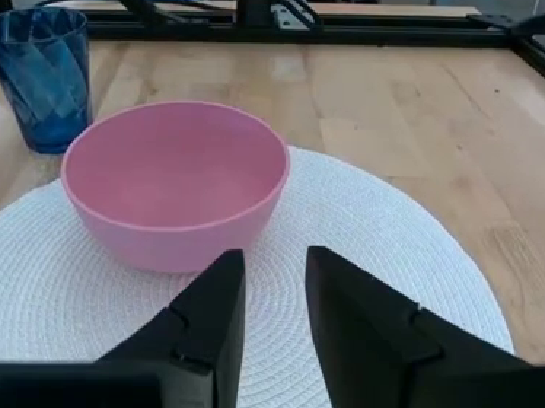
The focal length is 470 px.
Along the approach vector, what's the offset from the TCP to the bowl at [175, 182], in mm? 268 mm
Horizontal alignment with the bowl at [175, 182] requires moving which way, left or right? Left
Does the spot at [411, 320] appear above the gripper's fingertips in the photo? No
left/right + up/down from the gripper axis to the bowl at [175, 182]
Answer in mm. Left by 54 mm, then down by 79 mm
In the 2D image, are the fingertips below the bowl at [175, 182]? Yes
